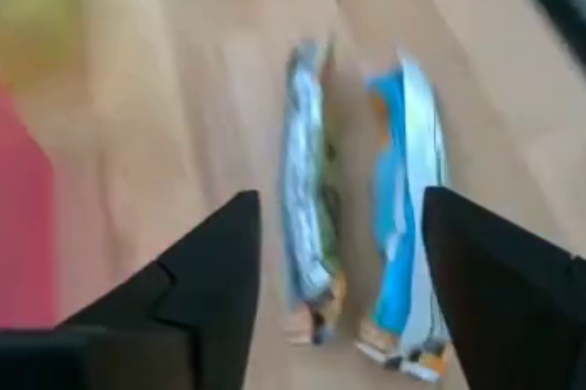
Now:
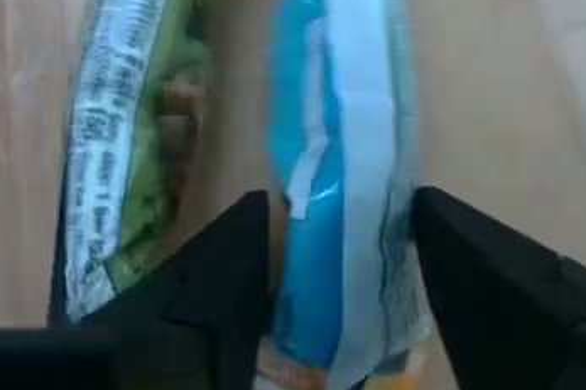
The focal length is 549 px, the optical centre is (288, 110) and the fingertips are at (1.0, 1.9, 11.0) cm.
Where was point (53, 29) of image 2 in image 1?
[242, 166]
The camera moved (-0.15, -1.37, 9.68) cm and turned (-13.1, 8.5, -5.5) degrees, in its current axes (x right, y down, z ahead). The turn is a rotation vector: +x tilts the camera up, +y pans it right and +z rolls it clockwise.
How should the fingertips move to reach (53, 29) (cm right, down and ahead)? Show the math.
Same point in image 1: (242, 166)
Lens distortion: small
Without the rotation = (242, 166) rotated by (13.1, -8.5, 5.5) degrees = (159, 31)
Disparity in x = 159 - 53 = 106 px
Pixels from centre = 159 - 288 = -129 px
Depth = (focal length * move right - pixels from centre * move ahead) / disparity = (549 * (-0.15) - (-129) * 9.68) / 106 = (-82.35 - (-1248.72)) / 106 = 1166.37 / 106 = 11.0 cm
Right of the camera = (x - centre x) * depth / focal length = (53 - 288) * 11.0 / 549 = -4.7 cm
Down from the camera = (y - centre y) * depth / focal length = (29 - 110) * 11.0 / 549 = -1.6 cm
Offset = (right, down, depth) - fingertips = (-4.7, -1.6, 11.0) - (1.0, 1.9, 11.0) = (-5.7, -3.5, 0.0) cm
Between the fingers? no
